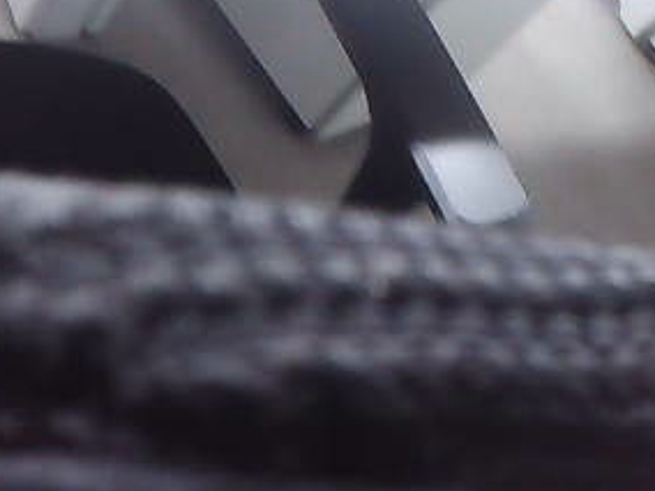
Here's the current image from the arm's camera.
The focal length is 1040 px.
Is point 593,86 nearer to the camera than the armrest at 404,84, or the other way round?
The armrest at 404,84 is the nearer one.
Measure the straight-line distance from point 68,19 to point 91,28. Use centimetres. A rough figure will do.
Just about 4 cm.
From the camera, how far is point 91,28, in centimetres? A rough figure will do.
Looks like 148 cm.
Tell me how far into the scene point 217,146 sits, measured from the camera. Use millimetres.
That's 1521 mm.
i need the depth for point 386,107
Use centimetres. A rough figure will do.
65 cm from the camera.
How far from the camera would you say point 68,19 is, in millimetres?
Approximately 1447 mm.
